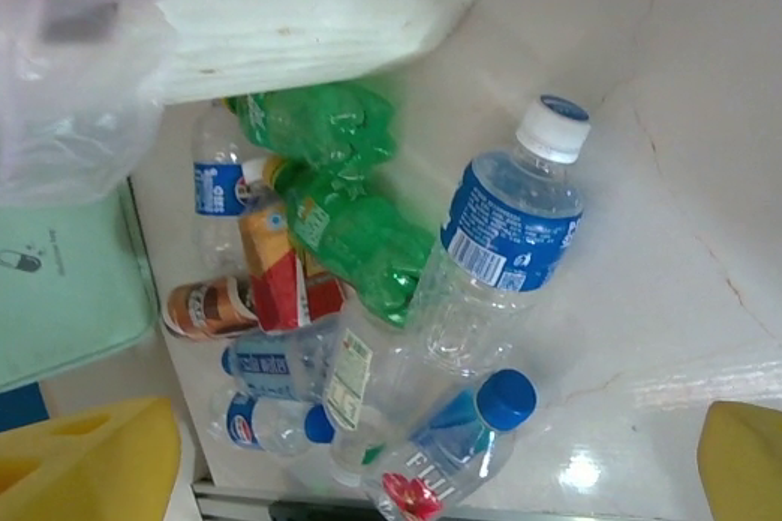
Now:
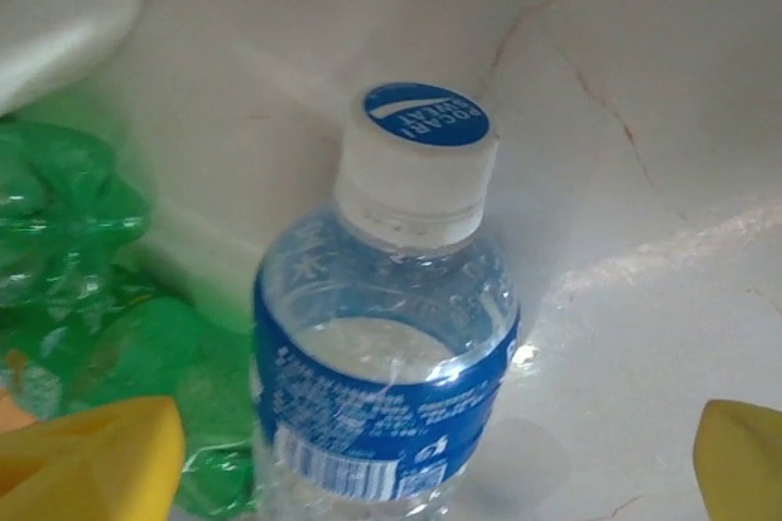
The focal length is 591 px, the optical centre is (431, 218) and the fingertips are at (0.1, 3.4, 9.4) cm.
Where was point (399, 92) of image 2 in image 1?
[556, 97]
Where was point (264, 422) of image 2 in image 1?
[447, 234]
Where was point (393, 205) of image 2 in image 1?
[541, 137]
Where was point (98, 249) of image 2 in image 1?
[370, 157]
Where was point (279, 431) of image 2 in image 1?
[456, 234]
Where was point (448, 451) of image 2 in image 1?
[529, 267]
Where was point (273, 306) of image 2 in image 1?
[476, 171]
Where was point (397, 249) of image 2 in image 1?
[537, 157]
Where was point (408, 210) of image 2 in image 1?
[547, 141]
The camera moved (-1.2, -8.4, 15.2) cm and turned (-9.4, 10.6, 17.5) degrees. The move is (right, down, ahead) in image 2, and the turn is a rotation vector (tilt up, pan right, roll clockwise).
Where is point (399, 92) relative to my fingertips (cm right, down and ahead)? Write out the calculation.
Same point in image 1: (556, 97)
Lens distortion: small
Corrected for the turn = (556, 97) rotated by (9.4, -10.6, -17.5) degrees = (391, -21)
Disparity in y = -21 - 92 = -113 px
Pixels from centre = -21 - 218 = -239 px
Depth = (focal length × move down - pixels from centre × move ahead) / disparity = (591 × (-8.4) - (-239) × 15.2) / (-113) = (-4964.4 - (-3632.8)) / (-113) = -1331.6 / (-113) = 11.8 cm
Right of the camera = (x - centre x) × depth / focal length = (399 - 431) × 11.8 / 591 = -0.6 cm
Down from the camera = (y - centre y) × depth / focal length = (92 - 218) × 11.8 / 591 = -2.5 cm
From the fingertips = (right, down, depth) - fingertips = (-0.6, -2.5, 11.8) - (0.1, 3.4, 9.4) = (-0.7, -5.9, 2.4) cm
Would the fingertips close on that exact spot? no
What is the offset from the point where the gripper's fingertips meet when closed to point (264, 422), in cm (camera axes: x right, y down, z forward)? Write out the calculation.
Same point in image 1: (447, 234)
Lens distortion: small
Corrected for the turn = (447, 234) rotated by (9.4, -10.6, -17.5) degrees = (327, 149)
Disparity in y = 149 - 422 = -273 px
Pixels from centre = 149 - 218 = -69 px
Depth = (focal length × move down - pixels from centre × move ahead) / disparity = (591 × (-8.4) - (-69) × 15.2) / (-273) = (-4964.4 - (-1048.8)) / (-273) = -3915.6 / (-273) = 14.3 cm
Right of the camera = (x - centre x) × depth / focal length = (264 - 431) × 14.3 / 591 = -4.0 cm
Down from the camera = (y - centre y) × depth / focal length = (422 - 218) × 14.3 / 591 = 4.9 cm
From the fingertips = (right, down, depth) - fingertips = (-4.0, 4.9, 14.3) - (0.1, 3.4, 9.4) = (-4.1, 1.5, 4.9) cm
Would the fingertips close on that exact spot? no
